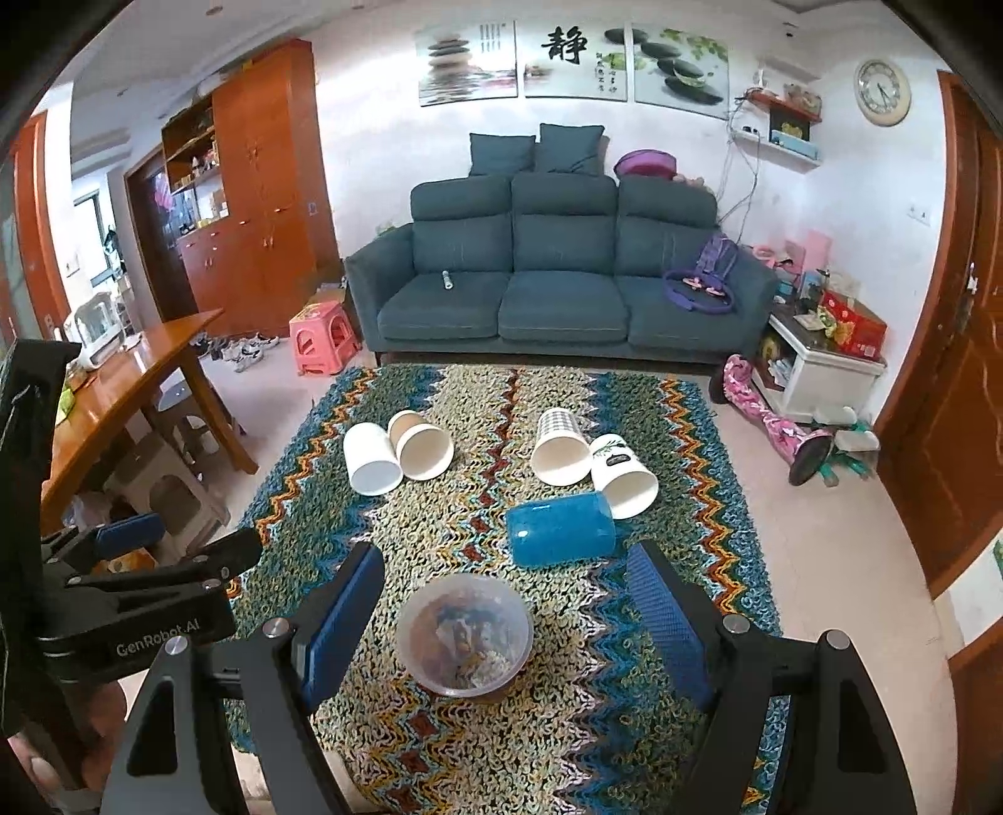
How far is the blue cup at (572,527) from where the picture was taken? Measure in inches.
13.7 inches, roughly.
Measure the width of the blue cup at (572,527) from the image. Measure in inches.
Something like 2.5 inches.
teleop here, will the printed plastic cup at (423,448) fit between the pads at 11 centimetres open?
Yes
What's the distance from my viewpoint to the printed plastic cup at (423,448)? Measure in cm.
The printed plastic cup at (423,448) sits about 45.7 centimetres away.
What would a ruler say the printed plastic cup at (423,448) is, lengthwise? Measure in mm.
I make the printed plastic cup at (423,448) about 91 millimetres.
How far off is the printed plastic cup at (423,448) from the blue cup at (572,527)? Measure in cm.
They're about 20.7 centimetres apart.
